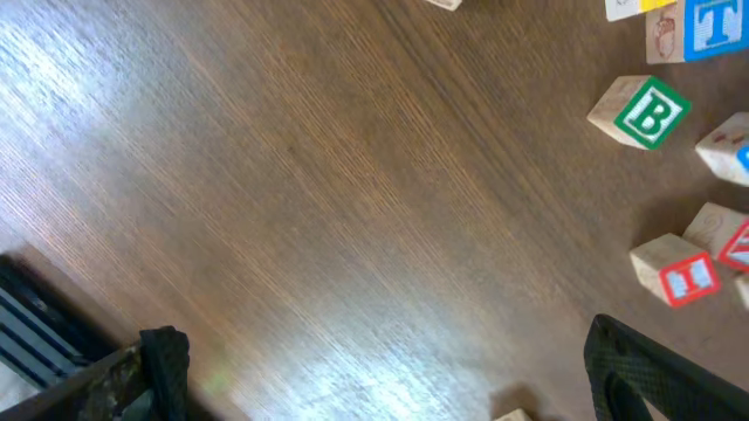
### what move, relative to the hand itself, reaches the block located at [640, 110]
0.147 m right, 0.031 m up and 0.140 m forward to reach the block located at [640, 110].

